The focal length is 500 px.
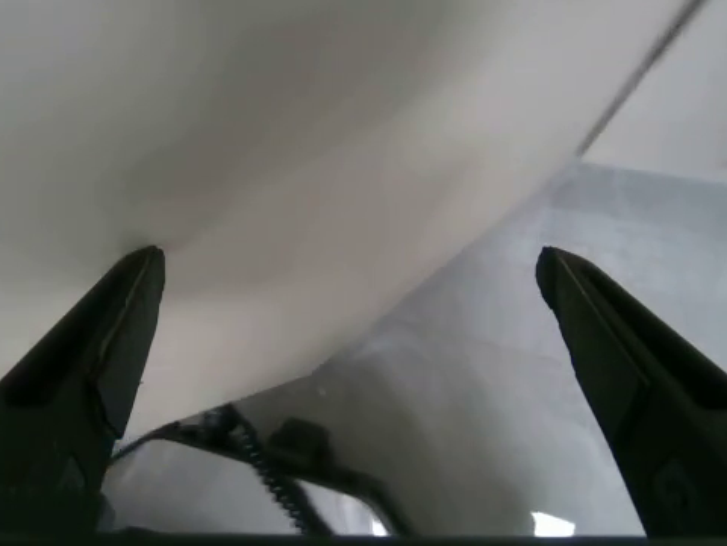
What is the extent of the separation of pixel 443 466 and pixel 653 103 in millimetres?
487

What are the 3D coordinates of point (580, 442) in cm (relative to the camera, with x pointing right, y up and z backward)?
(27.0, -21.2, -64.4)

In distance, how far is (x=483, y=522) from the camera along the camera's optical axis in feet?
2.157

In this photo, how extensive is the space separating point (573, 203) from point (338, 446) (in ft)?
1.510

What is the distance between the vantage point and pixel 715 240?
25.45 inches

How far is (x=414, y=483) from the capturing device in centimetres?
67.7

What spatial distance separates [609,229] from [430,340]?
10.66 inches

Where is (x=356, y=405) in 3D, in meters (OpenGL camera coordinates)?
(-0.011, -0.188, -0.702)

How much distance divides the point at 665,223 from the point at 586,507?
0.367 m

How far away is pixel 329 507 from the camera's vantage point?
18.57 inches

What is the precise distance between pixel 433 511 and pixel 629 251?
424 millimetres

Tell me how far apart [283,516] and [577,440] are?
38.4 centimetres

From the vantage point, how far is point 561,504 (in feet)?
2.096

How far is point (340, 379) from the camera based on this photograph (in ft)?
2.331

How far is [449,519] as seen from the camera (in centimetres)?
66.6

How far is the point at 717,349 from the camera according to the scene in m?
0.638

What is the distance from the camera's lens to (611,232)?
670 mm

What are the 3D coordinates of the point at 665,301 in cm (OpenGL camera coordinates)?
(37.2, -3.5, -64.9)
